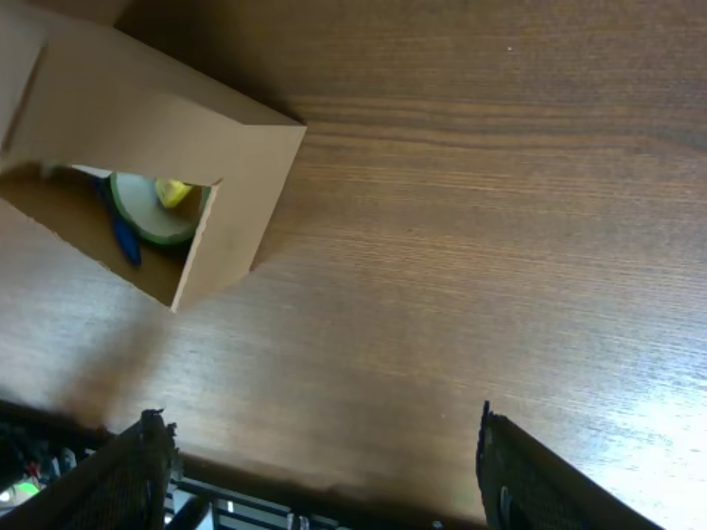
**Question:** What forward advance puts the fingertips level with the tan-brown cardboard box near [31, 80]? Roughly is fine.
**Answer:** 9 centimeters

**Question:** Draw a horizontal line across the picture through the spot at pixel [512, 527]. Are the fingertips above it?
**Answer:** yes

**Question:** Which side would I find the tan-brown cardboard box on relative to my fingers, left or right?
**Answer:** left

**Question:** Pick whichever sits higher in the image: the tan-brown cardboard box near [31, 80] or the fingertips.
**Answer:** the tan-brown cardboard box near [31, 80]

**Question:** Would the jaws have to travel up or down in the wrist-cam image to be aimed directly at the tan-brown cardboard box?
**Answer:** up

